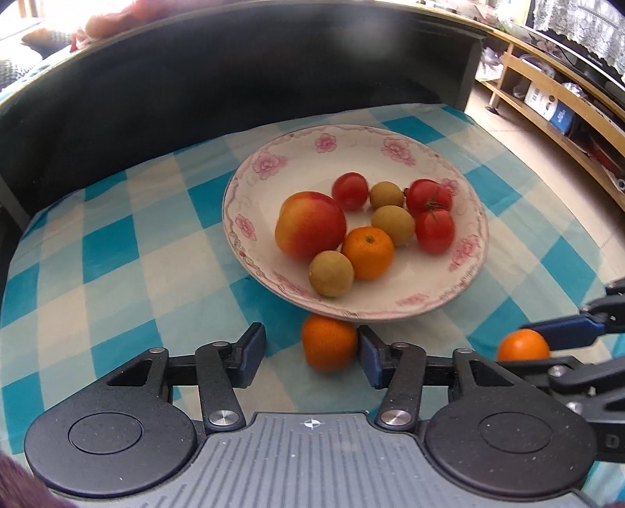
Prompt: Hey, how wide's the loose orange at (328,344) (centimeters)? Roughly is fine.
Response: Around 3 cm.

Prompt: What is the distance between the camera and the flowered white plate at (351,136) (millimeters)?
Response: Around 240 mm.

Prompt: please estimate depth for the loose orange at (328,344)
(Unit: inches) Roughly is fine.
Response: Around 5 in.

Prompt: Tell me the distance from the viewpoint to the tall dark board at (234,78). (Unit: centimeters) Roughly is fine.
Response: Around 23 cm.

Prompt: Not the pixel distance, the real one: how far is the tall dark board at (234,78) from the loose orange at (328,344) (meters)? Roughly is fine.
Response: Around 0.25 m.

